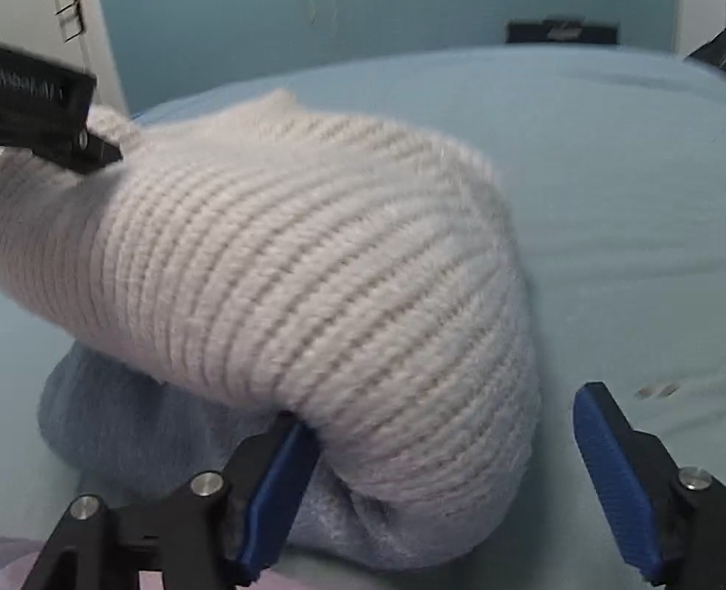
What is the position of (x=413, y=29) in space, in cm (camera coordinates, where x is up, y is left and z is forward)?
(94.4, -14.5, 141.0)

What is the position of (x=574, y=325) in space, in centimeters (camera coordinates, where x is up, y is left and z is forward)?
(-1.8, -11.8, 23.5)

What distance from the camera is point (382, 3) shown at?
4.463ft

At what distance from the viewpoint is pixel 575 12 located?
129.0cm

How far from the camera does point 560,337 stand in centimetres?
23.2

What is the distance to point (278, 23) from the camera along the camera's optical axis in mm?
1425

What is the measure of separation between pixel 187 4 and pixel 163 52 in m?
0.215

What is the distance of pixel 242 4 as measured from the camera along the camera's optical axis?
1.381 m

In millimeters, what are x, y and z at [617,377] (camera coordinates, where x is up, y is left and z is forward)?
(-45, -128, 203)

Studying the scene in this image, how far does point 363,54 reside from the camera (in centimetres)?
148.6

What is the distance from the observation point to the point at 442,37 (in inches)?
55.85

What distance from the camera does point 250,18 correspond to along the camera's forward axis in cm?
141.4

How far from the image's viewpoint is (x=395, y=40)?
144.1 centimetres
